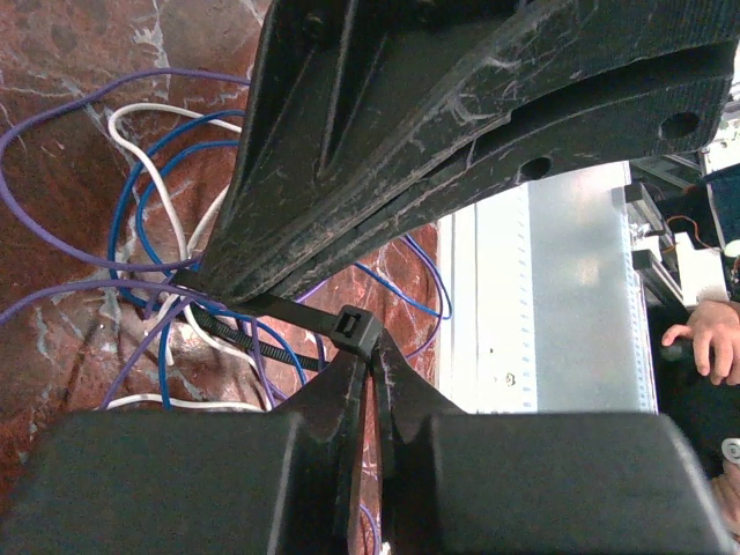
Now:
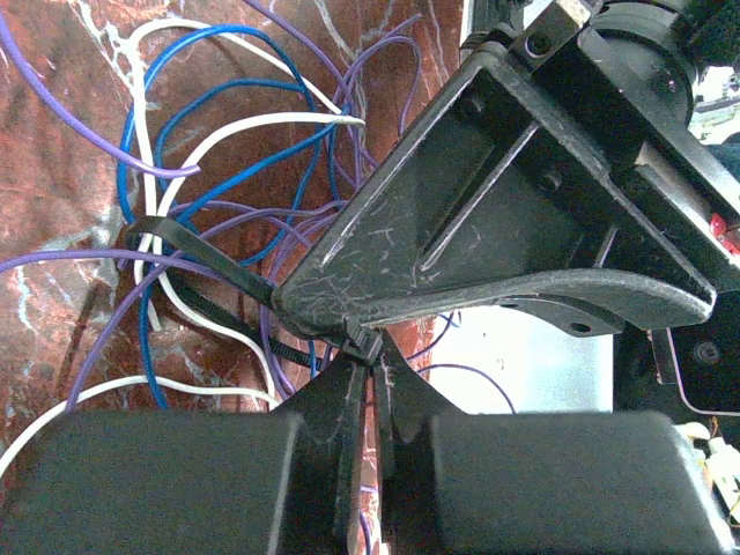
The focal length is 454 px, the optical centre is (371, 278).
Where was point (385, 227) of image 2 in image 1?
moved
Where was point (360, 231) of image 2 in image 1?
moved
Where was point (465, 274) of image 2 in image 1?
moved
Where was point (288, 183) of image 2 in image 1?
hidden
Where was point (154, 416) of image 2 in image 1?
on the gripper
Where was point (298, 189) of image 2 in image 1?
hidden
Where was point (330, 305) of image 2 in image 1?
moved
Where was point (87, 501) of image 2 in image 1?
on the gripper
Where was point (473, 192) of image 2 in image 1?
moved
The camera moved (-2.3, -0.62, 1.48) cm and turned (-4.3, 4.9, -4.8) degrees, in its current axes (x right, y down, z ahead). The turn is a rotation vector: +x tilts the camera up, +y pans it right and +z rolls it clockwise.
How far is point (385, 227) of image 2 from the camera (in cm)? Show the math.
Same point in image 1: it moved, so can't triangulate
Depth: about 11.4 cm
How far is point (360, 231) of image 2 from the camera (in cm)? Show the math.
Same point in image 1: it moved, so can't triangulate
Depth: about 11.1 cm
